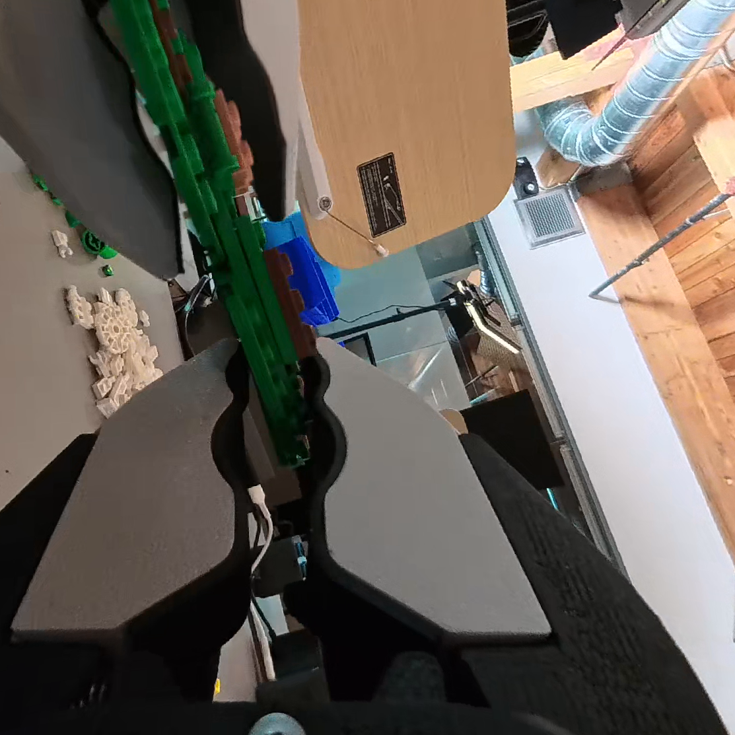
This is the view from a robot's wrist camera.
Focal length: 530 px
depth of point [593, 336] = 4137 mm
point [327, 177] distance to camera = 487 mm
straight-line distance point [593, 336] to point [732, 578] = 1763 mm
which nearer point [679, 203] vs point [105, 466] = point [105, 466]
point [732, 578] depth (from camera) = 3847 mm
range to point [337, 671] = 380 mm
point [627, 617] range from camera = 71 mm
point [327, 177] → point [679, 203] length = 4086 mm
